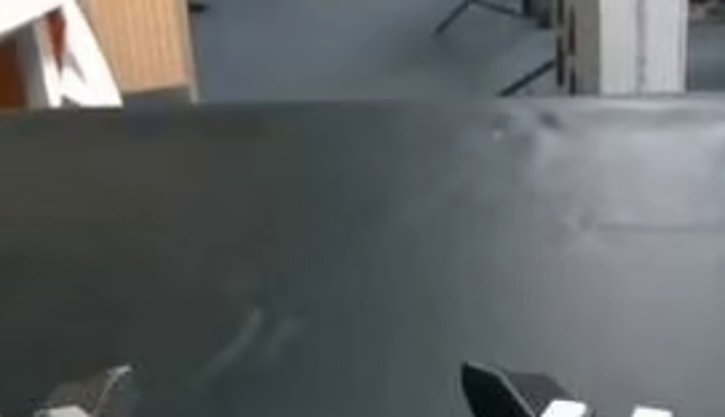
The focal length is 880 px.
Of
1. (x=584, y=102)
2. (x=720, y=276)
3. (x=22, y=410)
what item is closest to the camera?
(x=22, y=410)

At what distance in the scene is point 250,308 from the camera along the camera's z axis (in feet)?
1.297

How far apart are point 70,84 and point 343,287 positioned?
99.6 cm

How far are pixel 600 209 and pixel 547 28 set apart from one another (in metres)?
2.950

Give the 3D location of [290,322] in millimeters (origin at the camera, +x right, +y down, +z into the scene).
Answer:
(-33, 49, 385)

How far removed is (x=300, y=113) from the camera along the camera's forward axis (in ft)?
1.949

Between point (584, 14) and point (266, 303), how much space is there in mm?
1134

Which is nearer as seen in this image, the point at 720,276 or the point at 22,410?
the point at 22,410

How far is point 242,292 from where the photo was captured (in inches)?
16.03

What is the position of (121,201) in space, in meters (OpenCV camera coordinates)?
(-0.141, -0.004, 0.499)

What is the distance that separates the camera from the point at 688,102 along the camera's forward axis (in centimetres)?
54.7

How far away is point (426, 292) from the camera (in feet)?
1.300

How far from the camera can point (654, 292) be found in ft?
1.257

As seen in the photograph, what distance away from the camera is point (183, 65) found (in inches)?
108.93

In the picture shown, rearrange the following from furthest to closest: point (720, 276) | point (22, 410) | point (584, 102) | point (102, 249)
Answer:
1. point (584, 102)
2. point (102, 249)
3. point (720, 276)
4. point (22, 410)

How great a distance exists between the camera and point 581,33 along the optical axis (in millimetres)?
1463

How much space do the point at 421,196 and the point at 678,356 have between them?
16.7 cm

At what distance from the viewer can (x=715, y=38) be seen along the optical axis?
3003 mm

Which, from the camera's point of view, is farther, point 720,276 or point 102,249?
point 102,249

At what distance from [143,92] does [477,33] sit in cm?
127.0

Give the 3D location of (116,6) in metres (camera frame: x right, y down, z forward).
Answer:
(-0.750, -0.613, 2.587)

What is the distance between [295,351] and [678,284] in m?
0.163
